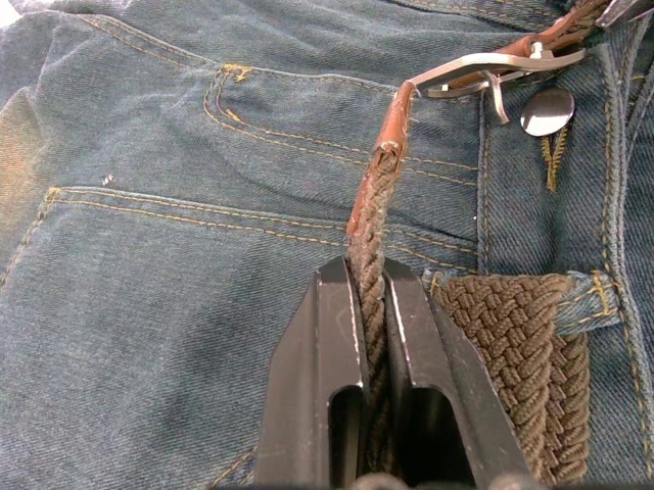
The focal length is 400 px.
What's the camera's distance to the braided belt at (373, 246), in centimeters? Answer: 8.0 centimeters
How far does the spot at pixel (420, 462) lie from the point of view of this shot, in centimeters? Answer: 6.3 centimeters
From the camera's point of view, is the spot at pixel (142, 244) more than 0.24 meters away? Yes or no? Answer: No
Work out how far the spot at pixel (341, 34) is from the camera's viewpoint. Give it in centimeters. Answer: 18.5 centimeters
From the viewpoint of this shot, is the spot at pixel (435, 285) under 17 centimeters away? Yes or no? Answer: Yes
